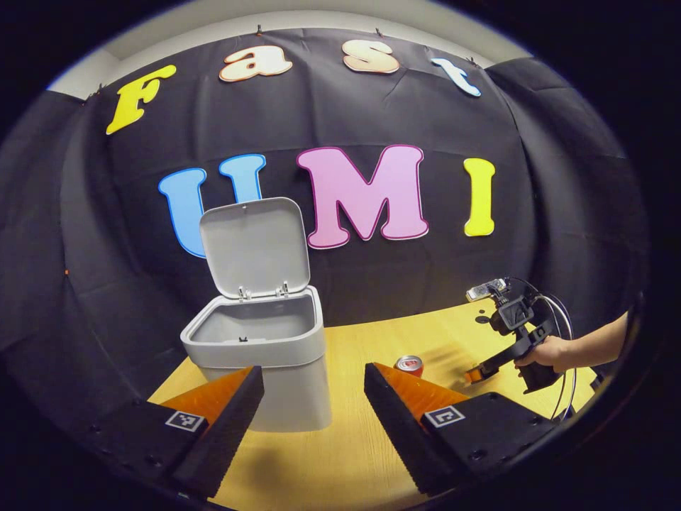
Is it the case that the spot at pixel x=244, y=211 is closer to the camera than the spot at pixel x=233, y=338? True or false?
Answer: true
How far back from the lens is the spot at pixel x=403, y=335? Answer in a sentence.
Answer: Looking through the camera, the spot at pixel x=403, y=335 is about 67.9 centimetres away.
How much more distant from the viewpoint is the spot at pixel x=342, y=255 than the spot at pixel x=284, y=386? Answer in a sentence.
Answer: Seen from the camera, the spot at pixel x=342, y=255 lies further off than the spot at pixel x=284, y=386 by about 40.1 centimetres.
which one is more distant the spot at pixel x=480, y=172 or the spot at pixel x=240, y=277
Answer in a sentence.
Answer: Out of the spot at pixel x=480, y=172 and the spot at pixel x=240, y=277, the one further from the camera is the spot at pixel x=480, y=172.
